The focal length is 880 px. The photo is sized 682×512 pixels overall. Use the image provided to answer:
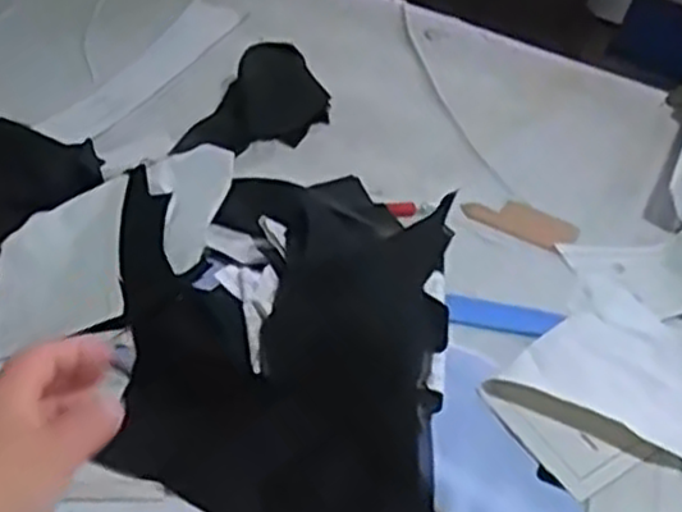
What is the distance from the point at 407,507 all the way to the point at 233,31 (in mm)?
546

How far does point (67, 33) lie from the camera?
82.2 cm

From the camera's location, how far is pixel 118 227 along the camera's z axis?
572 millimetres

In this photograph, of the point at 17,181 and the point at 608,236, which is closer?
the point at 17,181

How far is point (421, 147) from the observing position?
2.486 ft

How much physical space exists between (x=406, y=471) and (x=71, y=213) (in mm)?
277

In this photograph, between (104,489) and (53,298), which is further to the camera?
(53,298)

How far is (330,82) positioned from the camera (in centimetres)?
81.6

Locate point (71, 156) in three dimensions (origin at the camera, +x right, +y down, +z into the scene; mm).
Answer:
(-194, -71, 620)

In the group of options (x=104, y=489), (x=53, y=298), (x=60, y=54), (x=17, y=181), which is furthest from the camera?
(x=60, y=54)

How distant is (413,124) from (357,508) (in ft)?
1.302

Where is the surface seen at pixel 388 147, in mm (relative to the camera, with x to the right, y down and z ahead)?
(40, -92, 753)

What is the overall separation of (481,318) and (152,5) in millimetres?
495

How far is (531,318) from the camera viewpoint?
0.626 meters

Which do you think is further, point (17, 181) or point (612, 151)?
point (612, 151)

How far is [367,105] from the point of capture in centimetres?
79.9

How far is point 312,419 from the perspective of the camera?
0.492 m

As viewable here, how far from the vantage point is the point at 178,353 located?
51.1 centimetres

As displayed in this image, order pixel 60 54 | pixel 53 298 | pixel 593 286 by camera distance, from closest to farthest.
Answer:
pixel 53 298 < pixel 593 286 < pixel 60 54

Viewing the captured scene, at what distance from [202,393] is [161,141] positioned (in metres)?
0.291

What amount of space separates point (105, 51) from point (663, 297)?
1.713ft

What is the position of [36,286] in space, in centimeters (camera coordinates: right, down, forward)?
(-19.1, 1.9, 54.0)

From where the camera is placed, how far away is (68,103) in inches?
28.80
